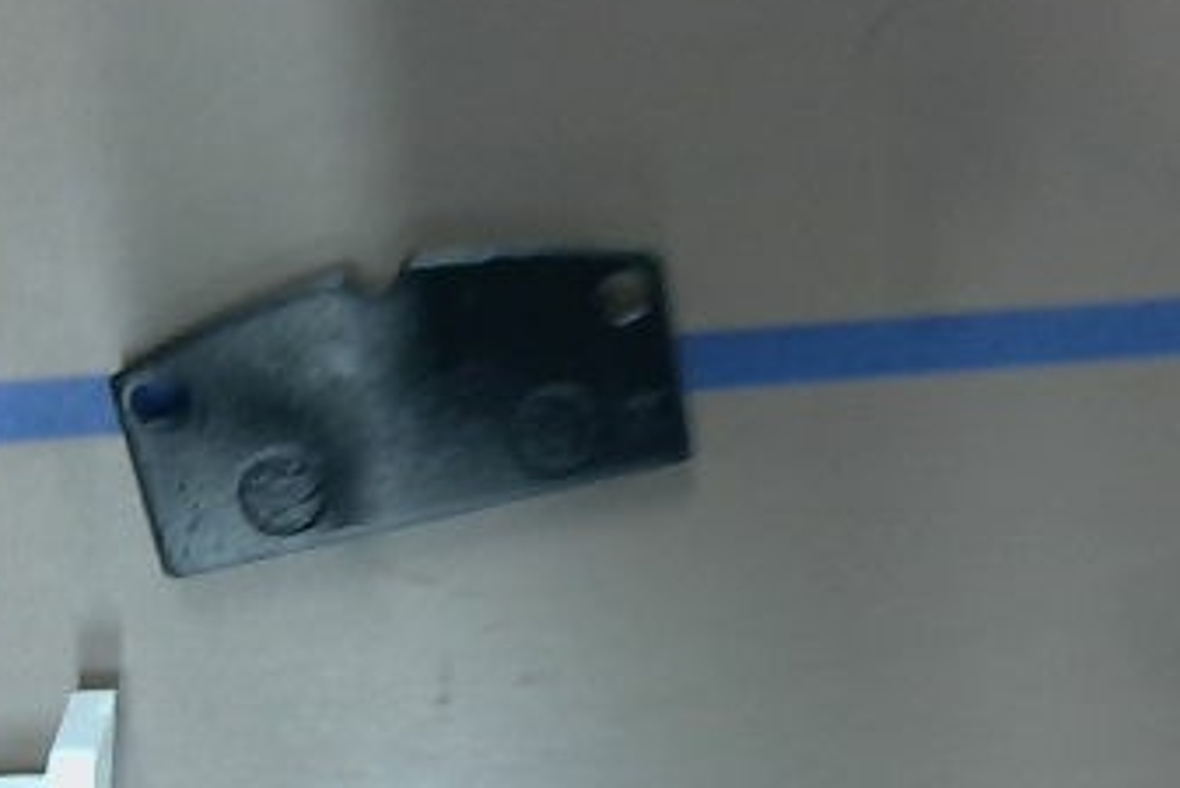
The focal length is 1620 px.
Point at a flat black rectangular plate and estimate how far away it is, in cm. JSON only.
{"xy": [404, 404], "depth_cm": 26.1}
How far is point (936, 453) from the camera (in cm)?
28.3
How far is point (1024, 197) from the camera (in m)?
0.272
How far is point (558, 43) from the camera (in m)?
0.258
